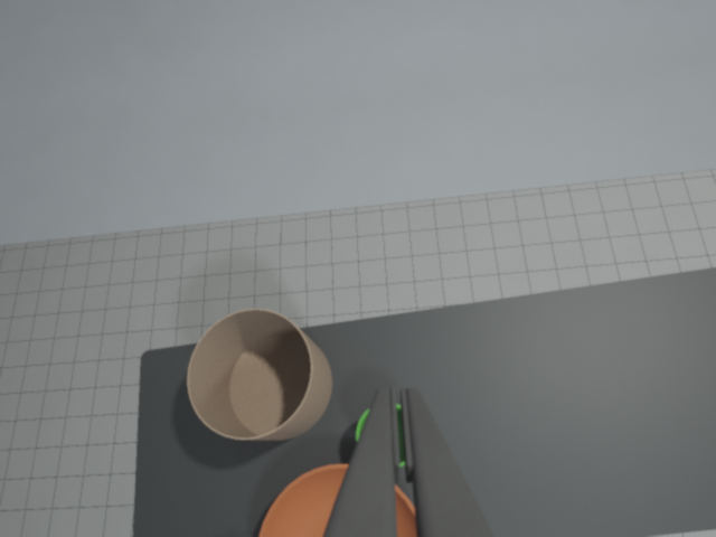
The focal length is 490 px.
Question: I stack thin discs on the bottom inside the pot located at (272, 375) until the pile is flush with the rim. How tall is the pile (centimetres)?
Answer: ~8.6 cm.

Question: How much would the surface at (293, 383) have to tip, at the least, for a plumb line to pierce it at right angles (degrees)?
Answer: ~0 degrees.

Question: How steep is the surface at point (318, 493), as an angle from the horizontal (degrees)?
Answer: ~40 degrees.

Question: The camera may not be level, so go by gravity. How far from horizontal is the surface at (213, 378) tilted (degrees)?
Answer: ~89 degrees.

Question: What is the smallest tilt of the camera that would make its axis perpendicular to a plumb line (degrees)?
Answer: ~69 degrees.

